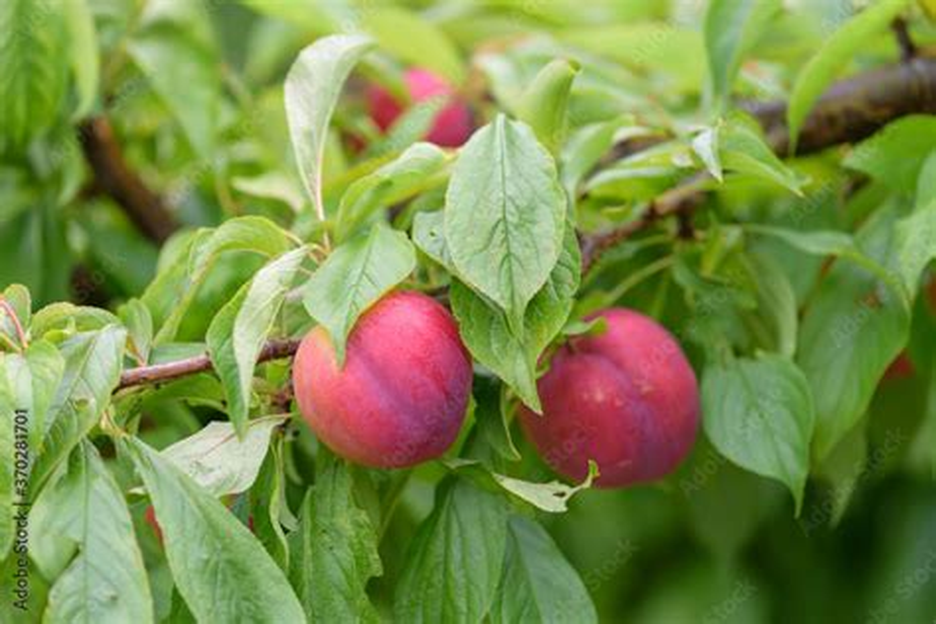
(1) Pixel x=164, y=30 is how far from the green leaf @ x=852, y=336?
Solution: ~258 millimetres
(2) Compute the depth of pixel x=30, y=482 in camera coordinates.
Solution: ~491 millimetres
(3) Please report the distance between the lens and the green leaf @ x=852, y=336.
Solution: ~607 millimetres
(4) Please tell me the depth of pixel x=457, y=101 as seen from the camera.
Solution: ~795 millimetres
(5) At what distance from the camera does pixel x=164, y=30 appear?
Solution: ~731 millimetres
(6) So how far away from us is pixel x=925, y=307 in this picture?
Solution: ~638 millimetres
